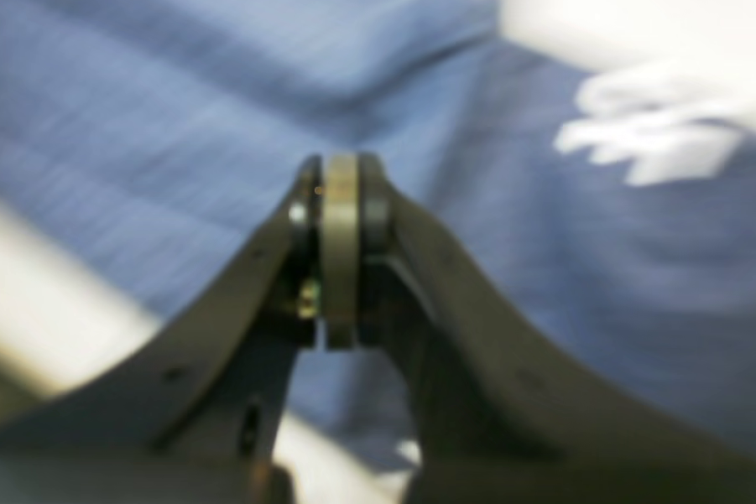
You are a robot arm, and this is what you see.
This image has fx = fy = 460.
Report the depth value at the lettering at (650, 131).
A. 17 cm
B. 64 cm
C. 27 cm
D. 42 cm
A.
What's the grasp width for the lettering at (650, 131)?
A. 3 cm
B. 6 cm
B.
